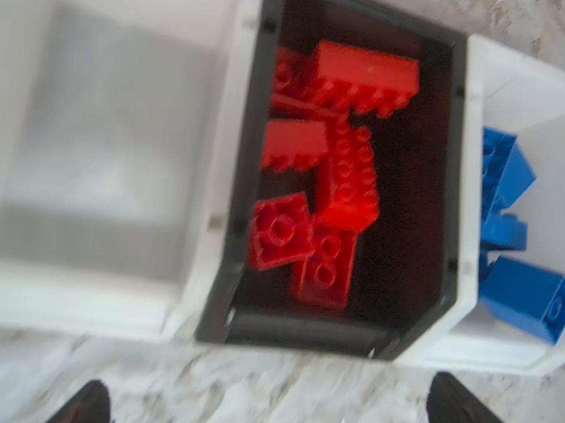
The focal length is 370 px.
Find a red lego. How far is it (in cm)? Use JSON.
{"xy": [349, 202], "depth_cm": 21.4}
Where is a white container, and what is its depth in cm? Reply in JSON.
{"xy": [528, 99], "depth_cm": 24.6}
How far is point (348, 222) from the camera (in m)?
0.224
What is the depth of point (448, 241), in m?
0.189
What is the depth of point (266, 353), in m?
0.232
